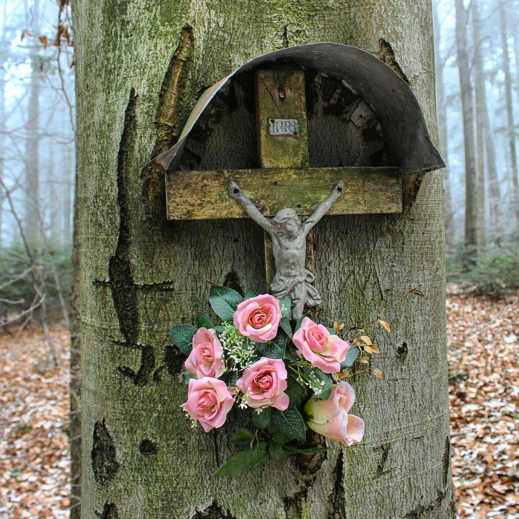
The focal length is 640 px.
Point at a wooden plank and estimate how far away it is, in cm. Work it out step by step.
Position in the image: (282, 192)
Endpoints: (166, 194), (400, 188)
Span in the image = √((400 - 166)² + (194 - 188)²) = 234 px
Actual span ≈ 31.4 cm
Distance from the camera = focal length · actual span / span in the image = 640 · 31.4 / 234 = 85.9 cm
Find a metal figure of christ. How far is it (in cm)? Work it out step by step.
Position in the image: (289, 247)
Endpoints: (281, 209), (302, 314)
Span in the image = √((302 - 281)² + (314 - 209)²) = 107 px
Actual span ≈ 13.9 cm
Distance from the camera = focal length · actual span / span in the image = 640 · 13.9 / 107 = 83.1 cm
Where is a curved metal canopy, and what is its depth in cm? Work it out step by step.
Position in the image: (361, 82)
Endpoints: (207, 88), (419, 109)
Span in the image = √((419 - 207)² + (109 - 88)²) = 213 px
Actual span ≈ 28.4 cm
Distance from the camera = focal length · actual span / span in the image = 640 · 28.4 / 213 = 85.3 cm
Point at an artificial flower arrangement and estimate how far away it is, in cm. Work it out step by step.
Position in the image: (271, 376)
Endpoints: (173, 339), (362, 420)
Span in the image = √((362 - 173)² + (420 - 339)²) = 206 px
Actual span ≈ 25.4 cm
Distance from the camera = focal length · actual span / span in the image = 640 · 25.4 / 206 = 78.9 cm
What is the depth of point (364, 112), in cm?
91.5
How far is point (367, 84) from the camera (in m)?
0.877
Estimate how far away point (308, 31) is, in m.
0.884
